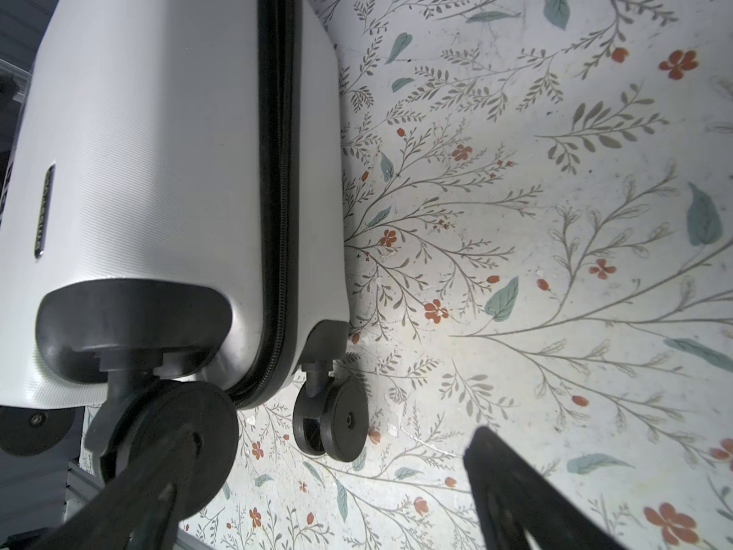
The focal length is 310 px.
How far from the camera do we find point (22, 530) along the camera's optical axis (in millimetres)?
522

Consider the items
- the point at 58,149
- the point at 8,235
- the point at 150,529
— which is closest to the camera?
the point at 150,529

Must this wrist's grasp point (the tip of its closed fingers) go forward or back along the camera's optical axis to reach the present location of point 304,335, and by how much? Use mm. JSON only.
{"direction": "forward", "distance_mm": 92}

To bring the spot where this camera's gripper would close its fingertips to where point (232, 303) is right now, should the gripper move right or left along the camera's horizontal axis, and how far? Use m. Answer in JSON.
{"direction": "left", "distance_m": 0.057}

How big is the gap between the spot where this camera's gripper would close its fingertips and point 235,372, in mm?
84

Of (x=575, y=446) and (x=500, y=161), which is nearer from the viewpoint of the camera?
(x=575, y=446)

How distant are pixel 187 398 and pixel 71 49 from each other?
192 millimetres

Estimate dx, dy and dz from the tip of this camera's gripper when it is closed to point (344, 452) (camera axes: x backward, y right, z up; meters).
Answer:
(-0.146, -0.006, -0.079)

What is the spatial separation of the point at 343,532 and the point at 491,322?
0.218 meters

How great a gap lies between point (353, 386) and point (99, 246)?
0.652ft

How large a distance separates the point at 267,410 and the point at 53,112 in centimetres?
30.3

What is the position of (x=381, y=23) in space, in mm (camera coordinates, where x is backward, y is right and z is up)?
(-326, 14, 250)

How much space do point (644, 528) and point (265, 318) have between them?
9.41 inches

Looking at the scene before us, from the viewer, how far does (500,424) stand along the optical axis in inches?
9.19

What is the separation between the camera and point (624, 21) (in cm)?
22.8

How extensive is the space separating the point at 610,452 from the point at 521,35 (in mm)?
284

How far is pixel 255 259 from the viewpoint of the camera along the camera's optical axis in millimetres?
165

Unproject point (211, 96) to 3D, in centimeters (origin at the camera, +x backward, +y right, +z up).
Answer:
(-15.5, -8.4, 9.0)

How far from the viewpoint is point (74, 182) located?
0.126 meters

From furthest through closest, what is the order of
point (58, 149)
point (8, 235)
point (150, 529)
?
point (8, 235), point (58, 149), point (150, 529)

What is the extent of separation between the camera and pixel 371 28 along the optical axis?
332 mm

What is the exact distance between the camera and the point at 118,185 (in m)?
0.126

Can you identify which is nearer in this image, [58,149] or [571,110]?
[58,149]

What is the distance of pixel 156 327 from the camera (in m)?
0.125

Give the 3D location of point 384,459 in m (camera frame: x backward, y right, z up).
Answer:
(-0.271, 0.013, -0.148)

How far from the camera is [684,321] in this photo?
0.650 feet

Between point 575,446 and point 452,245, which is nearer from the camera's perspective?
point 575,446
